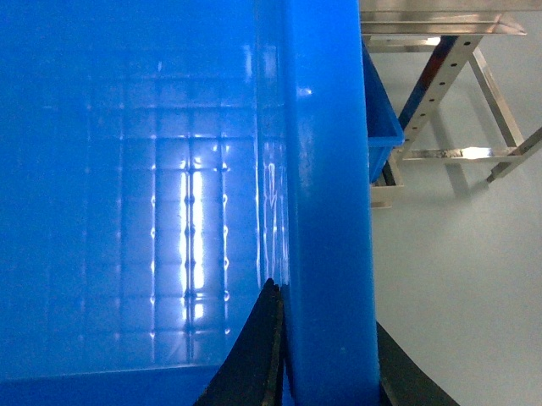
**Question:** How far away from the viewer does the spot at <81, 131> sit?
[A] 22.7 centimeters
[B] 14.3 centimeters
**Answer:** A

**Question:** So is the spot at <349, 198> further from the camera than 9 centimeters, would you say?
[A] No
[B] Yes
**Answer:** A

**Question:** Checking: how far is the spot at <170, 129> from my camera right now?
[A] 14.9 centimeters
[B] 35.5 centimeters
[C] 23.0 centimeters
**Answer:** C

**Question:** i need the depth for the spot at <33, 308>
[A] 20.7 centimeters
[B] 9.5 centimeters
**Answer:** A

